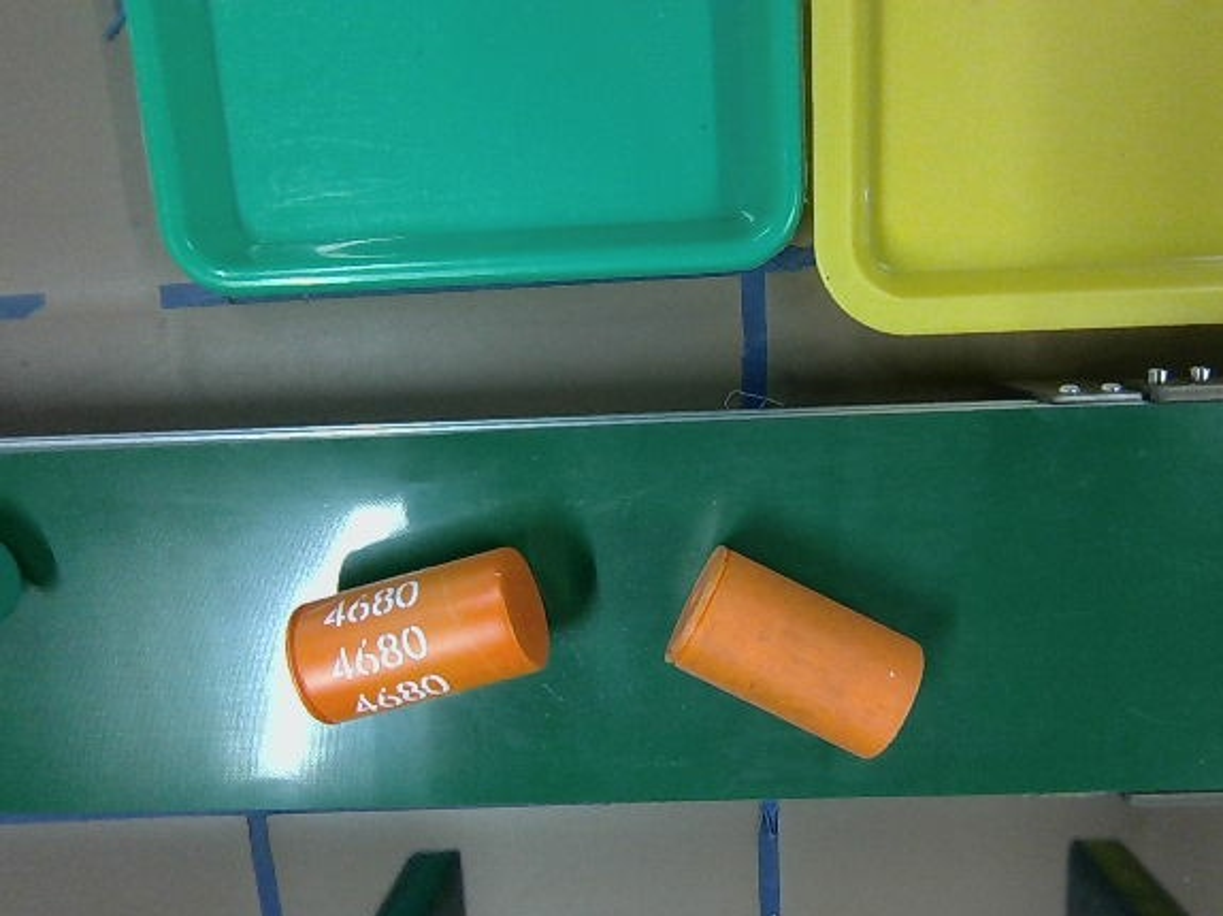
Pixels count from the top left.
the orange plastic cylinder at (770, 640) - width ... 0.04 meters.
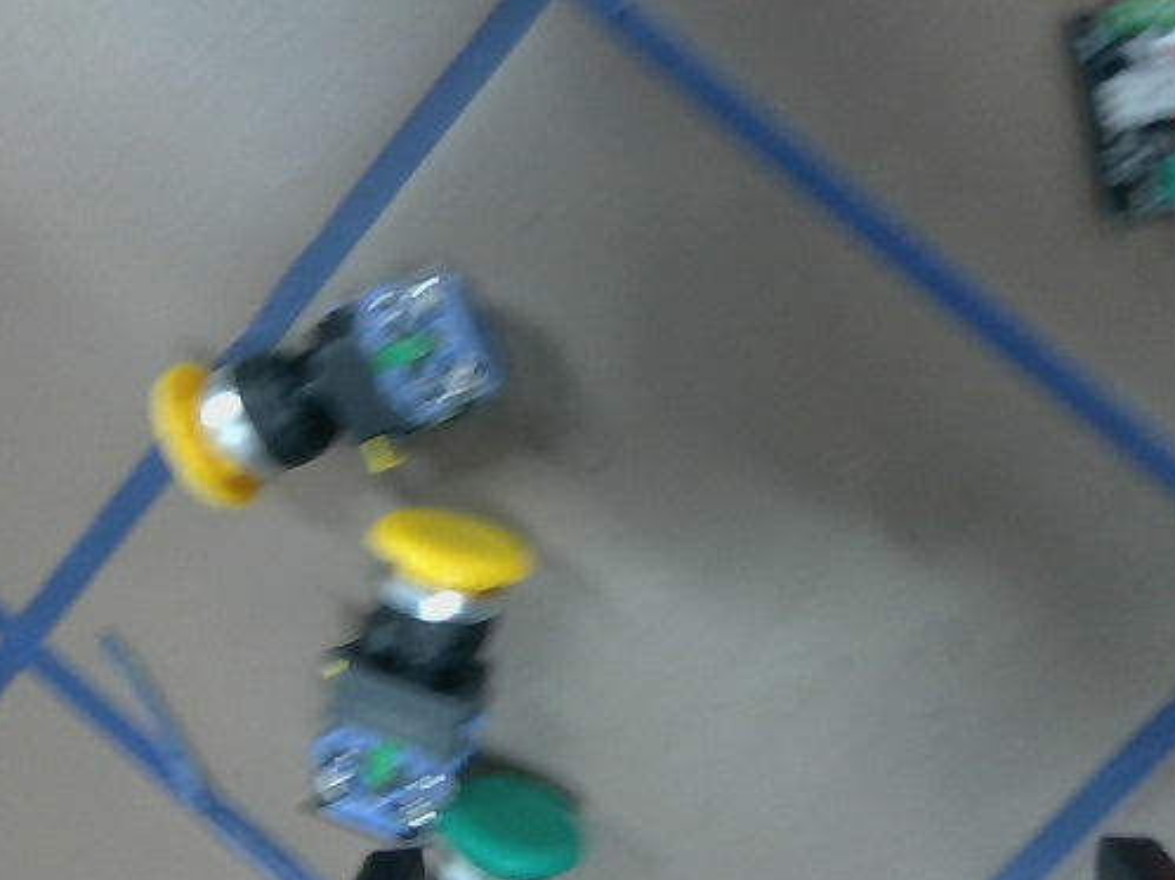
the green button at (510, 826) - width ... 0.04 meters.
